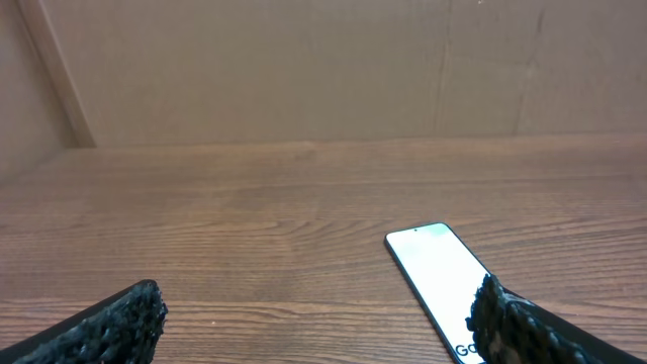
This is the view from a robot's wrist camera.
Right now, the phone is 247mm from the gripper tips.
